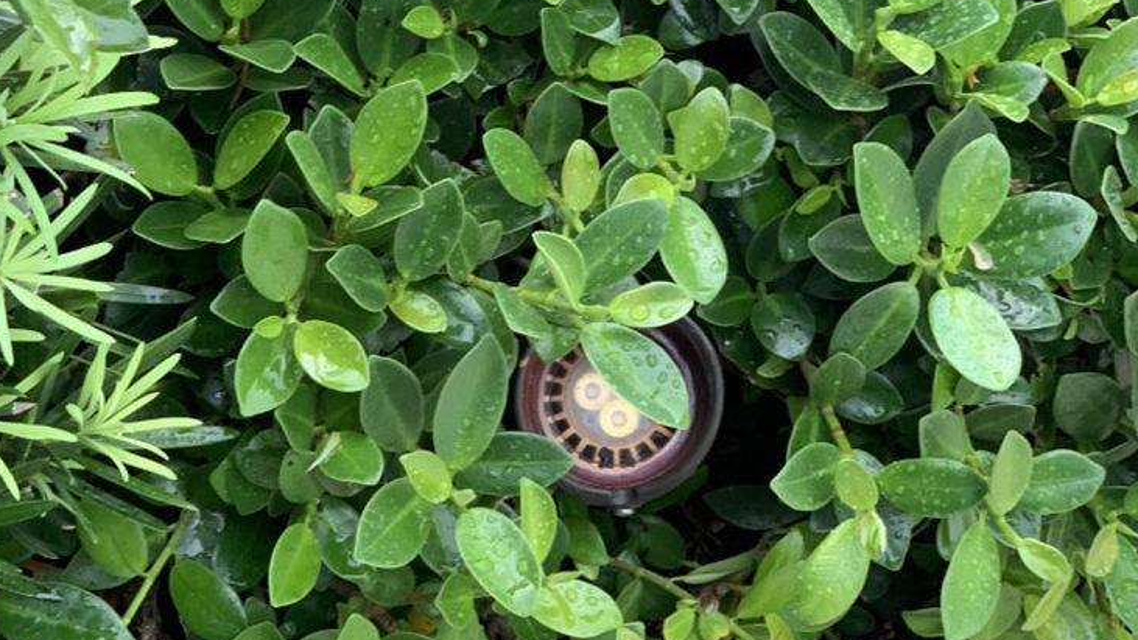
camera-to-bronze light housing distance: 34.8 inches
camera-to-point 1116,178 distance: 33.6 inches
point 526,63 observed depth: 33.7 inches
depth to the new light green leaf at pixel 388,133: 29.8 inches
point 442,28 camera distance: 32.3 inches
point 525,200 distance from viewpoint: 31.7 inches
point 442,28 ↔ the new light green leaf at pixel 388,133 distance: 3.2 inches
